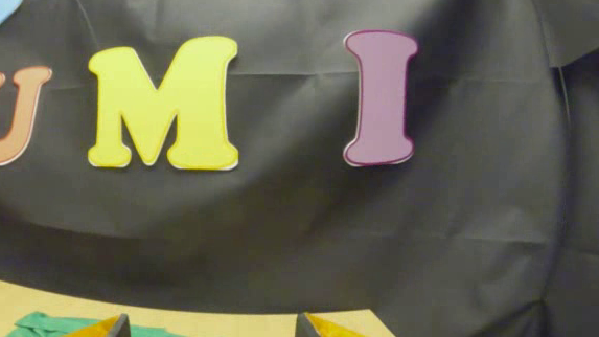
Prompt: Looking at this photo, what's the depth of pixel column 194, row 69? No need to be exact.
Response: Around 25 in.

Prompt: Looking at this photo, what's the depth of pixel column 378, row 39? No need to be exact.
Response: Around 26 in.

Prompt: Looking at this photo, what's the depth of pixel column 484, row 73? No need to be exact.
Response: Around 26 in.

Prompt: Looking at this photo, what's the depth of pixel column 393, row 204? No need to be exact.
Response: Around 26 in.

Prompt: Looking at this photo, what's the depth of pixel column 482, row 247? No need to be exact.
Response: Around 25 in.

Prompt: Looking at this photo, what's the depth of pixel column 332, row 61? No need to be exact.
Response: Around 26 in.

